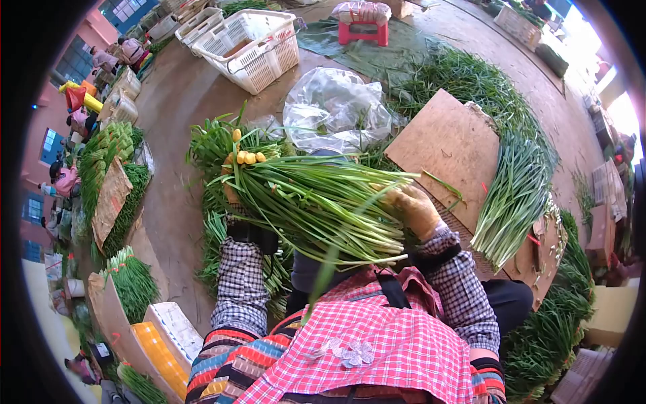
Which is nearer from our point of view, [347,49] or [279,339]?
[279,339]

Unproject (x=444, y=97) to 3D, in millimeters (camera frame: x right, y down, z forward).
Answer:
(359, -365, 521)

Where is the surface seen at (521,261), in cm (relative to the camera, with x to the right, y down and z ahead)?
(56.8, 15.6, 41.4)

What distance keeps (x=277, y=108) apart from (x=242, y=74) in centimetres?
29.2

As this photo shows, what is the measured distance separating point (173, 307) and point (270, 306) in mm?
697

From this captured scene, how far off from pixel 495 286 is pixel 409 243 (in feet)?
0.985

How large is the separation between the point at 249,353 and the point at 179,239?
1.129 meters

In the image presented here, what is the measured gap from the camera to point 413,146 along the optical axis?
49.6 cm

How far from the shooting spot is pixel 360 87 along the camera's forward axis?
86.2 centimetres

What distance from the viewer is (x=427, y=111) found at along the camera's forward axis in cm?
50.9

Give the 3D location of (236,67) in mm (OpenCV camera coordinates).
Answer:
(-479, -708, 756)

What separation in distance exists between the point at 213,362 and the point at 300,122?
830 mm

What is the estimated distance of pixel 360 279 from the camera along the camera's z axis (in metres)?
0.417

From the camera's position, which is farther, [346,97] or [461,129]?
[346,97]

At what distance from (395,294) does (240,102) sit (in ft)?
4.401

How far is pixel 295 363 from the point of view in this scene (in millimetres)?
174

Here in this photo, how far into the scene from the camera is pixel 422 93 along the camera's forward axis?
3.085 feet

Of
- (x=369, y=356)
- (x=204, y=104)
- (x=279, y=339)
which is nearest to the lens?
(x=369, y=356)

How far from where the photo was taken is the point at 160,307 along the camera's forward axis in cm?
73.1

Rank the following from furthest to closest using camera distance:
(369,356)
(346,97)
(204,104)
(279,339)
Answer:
(204,104) → (346,97) → (279,339) → (369,356)

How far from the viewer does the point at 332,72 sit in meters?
0.866

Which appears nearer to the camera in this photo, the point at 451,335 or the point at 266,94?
the point at 451,335

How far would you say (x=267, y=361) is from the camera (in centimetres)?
17.7
